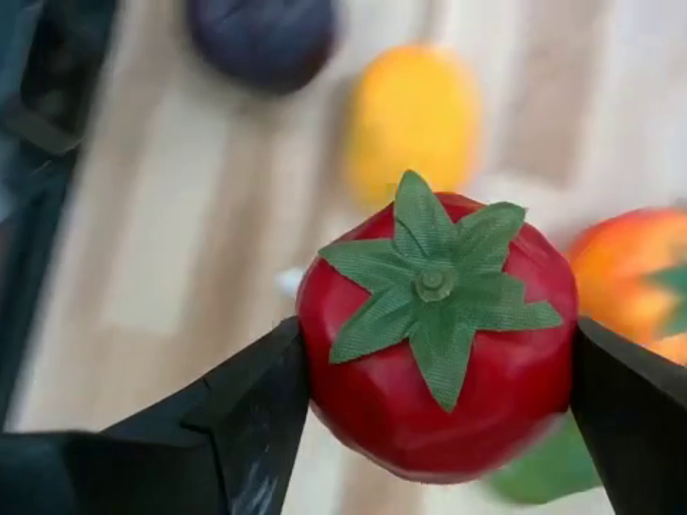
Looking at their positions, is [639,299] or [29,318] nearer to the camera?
[639,299]

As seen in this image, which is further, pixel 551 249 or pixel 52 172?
pixel 52 172

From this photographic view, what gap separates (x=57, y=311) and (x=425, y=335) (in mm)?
182

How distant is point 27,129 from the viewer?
0.584 feet

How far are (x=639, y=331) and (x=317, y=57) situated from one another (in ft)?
0.556

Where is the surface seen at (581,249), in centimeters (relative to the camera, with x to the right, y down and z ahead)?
(10.6, -0.4, 19.6)

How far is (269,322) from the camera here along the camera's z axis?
215 mm

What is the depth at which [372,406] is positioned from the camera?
8.8cm

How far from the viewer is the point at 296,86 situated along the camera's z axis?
19.8 cm

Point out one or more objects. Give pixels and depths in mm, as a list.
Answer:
- red tomato (428, 336): 86 mm

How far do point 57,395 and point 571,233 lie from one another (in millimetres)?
247

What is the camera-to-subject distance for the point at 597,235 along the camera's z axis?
0.627ft

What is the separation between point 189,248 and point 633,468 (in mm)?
186

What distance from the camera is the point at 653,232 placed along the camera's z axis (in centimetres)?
17.6

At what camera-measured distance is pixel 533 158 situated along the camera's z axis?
228 millimetres

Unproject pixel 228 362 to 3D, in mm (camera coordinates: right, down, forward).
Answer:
(-20, 18, 83)

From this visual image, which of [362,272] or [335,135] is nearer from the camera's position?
[362,272]

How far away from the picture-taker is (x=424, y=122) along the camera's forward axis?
173 millimetres
